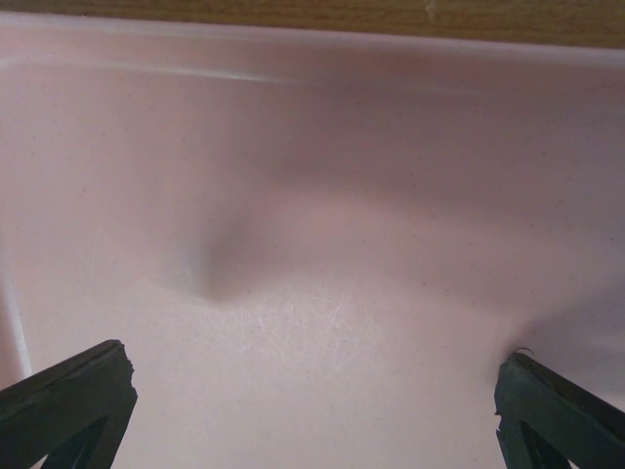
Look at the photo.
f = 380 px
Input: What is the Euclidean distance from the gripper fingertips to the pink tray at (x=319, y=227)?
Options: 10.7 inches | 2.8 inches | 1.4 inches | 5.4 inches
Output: 1.4 inches
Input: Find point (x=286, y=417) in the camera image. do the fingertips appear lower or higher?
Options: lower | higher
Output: higher
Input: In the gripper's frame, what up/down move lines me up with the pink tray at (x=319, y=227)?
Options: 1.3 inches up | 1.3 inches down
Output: 1.3 inches up
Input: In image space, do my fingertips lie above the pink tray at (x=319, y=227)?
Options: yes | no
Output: no
